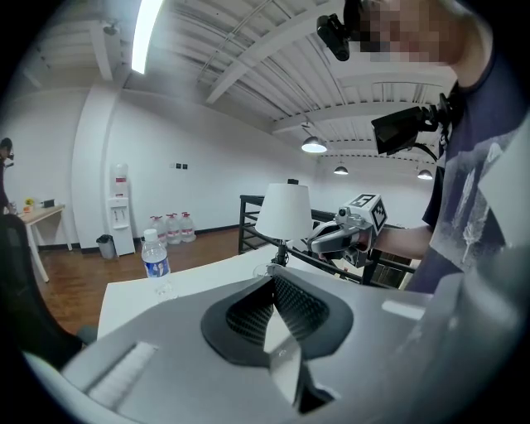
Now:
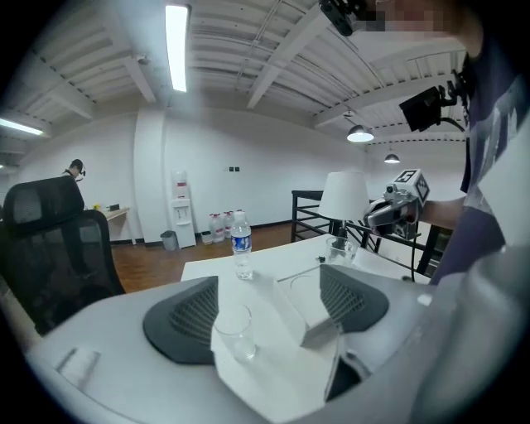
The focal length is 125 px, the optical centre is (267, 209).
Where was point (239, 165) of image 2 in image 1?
[188, 162]
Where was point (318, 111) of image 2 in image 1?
[278, 118]
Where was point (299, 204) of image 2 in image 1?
[247, 210]
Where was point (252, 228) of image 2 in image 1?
[197, 233]
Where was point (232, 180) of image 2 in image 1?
[178, 178]
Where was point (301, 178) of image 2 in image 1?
[252, 182]
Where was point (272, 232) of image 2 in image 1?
[221, 237]
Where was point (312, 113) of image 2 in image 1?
[272, 118]
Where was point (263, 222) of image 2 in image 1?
[210, 226]
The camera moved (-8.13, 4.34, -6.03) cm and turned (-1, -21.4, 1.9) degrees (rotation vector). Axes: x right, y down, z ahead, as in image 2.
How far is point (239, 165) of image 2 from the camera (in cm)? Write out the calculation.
Match in image 1: (188, 162)
Lens distortion: too large to triangulate
Depth ≈ 241.0 cm
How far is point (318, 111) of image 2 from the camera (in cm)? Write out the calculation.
Match in image 1: (278, 118)
Lens distortion: too large to triangulate
Depth ≈ 253.2 cm
